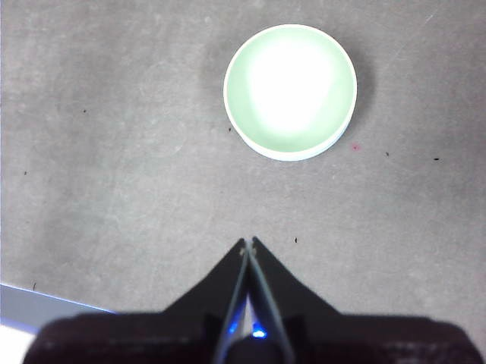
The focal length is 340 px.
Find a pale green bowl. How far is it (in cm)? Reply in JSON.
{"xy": [289, 90], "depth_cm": 43.2}
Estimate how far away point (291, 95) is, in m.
0.433
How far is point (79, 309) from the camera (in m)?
0.437
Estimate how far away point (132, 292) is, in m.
0.431
